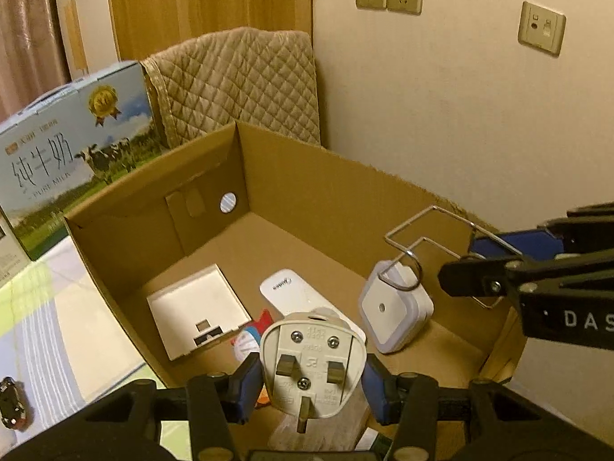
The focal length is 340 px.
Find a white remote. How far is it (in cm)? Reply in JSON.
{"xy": [294, 289], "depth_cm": 32.4}
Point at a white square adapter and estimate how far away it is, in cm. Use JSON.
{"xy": [392, 308], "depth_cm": 27.0}
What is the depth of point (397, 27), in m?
0.565
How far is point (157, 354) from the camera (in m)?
0.283
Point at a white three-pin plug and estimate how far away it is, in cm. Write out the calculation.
Pixel: (310, 358)
Endpoints: (289, 316), (340, 411)
Apparent size = √((340 - 289)² + (411 - 316)²) = 108 px
Physical size ≈ 4.8 cm
Distance = focal length · physical size / apparent size = 340 · 4.8 / 108 = 15.1 cm
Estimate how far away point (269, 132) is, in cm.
31.2
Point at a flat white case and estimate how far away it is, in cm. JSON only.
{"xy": [196, 303], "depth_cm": 32.5}
